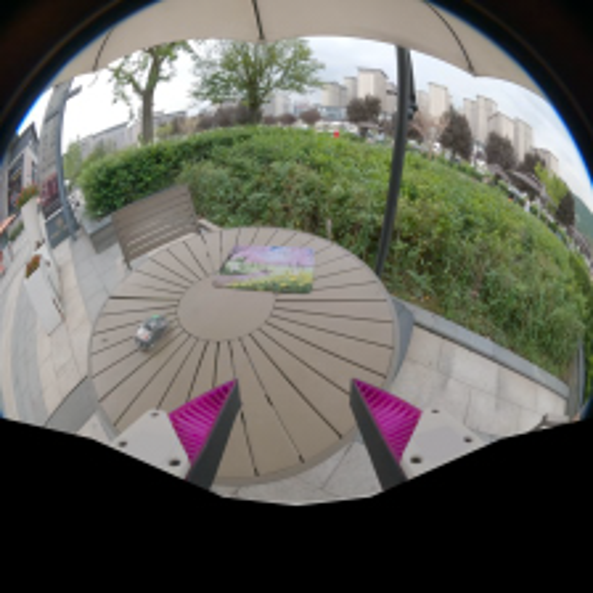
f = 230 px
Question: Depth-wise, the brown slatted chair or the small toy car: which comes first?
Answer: The small toy car

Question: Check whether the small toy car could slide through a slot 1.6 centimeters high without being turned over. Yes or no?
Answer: No

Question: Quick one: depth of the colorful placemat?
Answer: 65.6 centimeters

